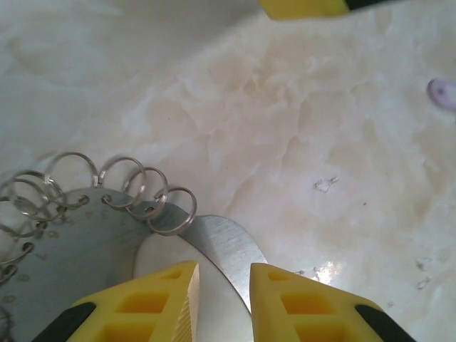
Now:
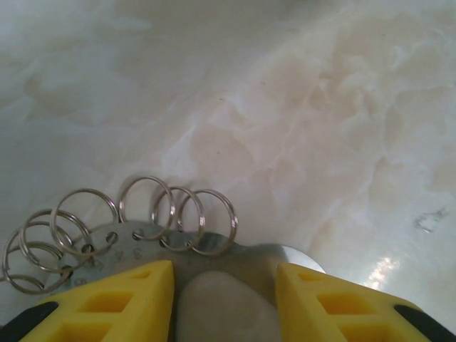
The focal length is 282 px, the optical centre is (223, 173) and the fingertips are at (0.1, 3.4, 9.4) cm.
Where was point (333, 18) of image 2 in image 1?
[268, 30]
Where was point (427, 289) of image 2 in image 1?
[318, 232]
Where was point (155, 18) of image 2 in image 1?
[127, 8]
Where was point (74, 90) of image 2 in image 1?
[51, 55]
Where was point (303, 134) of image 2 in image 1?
[236, 112]
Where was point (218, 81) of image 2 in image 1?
[174, 64]
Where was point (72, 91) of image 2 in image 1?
[49, 56]
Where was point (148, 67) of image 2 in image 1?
[117, 45]
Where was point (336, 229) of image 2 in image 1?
[256, 185]
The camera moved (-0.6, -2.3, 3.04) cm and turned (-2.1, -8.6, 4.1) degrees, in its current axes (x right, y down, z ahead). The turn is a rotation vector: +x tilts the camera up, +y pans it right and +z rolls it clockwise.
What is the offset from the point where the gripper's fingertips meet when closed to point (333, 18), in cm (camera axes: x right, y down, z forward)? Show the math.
In image 1: (268, 30)
Lens distortion: small
Corrected for the turn = (268, 30) rotated by (2.1, 8.6, -4.1) degrees = (303, 7)
Shift in x = 303 - 333 = -30 px
Pixels from centre = 303 - 223 = 80 px
Depth = (focal length × move right - pixels from centre × move ahead) / shift = (282 × (-0.6) - 80 × 3.04) / (-30) = (-169.2 - 243.2) / (-30) = -412.4 / (-30) = 13.7 cm
Right of the camera ≈ 5.5 cm
Down from the camera ≈ -7.6 cm
Offset = (right, down, depth) - fingertips = (5.5, -7.6, 13.7) - (0.1, 3.4, 9.4) = (5.4, -11.0, 4.3) cm
Would closing now pinch that exact spot? no
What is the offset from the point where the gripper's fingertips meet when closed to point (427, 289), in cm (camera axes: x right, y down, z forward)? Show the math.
In image 1: (318, 232)
Lens distortion: small
Corrected for the turn = (318, 232) rotated by (2.1, 8.6, -4.1) degrees = (371, 216)
Shift in y = 216 - 289 = -73 px
Pixels from centre = 216 - 173 = 43 px
Depth = (focal length × move down - pixels from centre × move ahead) / shift = (282 × (-2.3) - 43 × 3.04) / (-73) = (-648.6 - 130.72) / (-73) = -779.32 / (-73) = 10.7 cm
Right of the camera ≈ 7.9 cm
Down from the camera ≈ 4.5 cm
Offset = (right, down, depth) - fingertips = (7.9, 4.5, 10.7) - (0.1, 3.4, 9.4) = (7.8, 1.1, 1.3) cm
Would closing now pinch that exact spot? no
